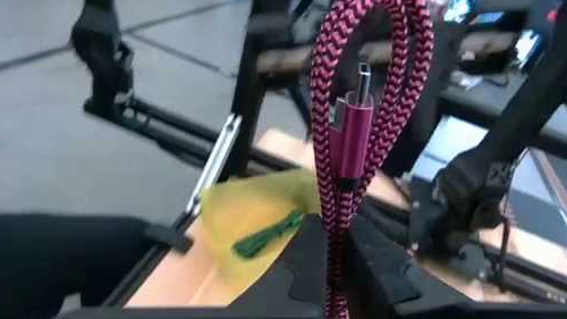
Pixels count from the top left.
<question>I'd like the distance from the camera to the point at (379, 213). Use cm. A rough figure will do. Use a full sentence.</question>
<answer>Relative to the camera, the point at (379, 213) sits at a depth of 59 cm.</answer>
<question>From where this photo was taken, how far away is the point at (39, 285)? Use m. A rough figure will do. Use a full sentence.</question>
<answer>The range from the camera to the point at (39, 285) is 0.55 m.</answer>
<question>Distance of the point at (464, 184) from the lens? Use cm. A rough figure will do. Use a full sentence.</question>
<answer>The distance between the lens and the point at (464, 184) is 49 cm.</answer>
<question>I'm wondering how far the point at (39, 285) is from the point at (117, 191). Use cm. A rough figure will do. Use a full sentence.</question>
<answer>The vector from the point at (117, 191) to the point at (39, 285) has a length of 108 cm.</answer>
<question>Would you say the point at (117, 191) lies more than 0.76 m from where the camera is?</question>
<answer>yep</answer>
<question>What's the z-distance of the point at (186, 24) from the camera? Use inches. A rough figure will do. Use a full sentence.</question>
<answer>Looking through the camera, the point at (186, 24) is about 133 in away.</answer>
